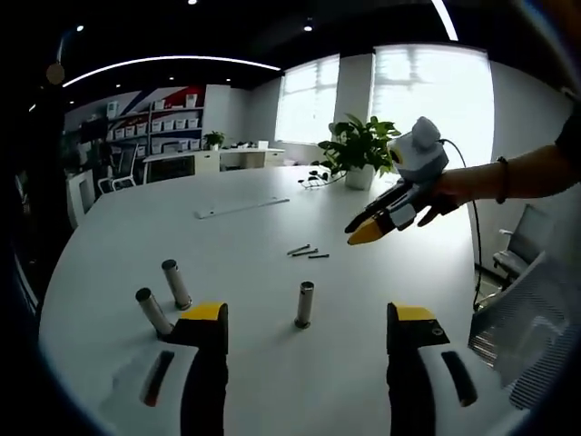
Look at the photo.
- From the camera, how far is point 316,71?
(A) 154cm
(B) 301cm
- (B)
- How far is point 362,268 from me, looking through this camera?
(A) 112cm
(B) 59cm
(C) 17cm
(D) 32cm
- (D)
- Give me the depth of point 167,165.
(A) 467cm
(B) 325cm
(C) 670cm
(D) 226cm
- (B)
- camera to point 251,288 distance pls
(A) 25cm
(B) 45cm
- (A)
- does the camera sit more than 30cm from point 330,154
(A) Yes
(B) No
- (A)
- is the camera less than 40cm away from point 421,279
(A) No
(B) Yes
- (B)
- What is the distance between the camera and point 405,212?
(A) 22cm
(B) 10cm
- (A)
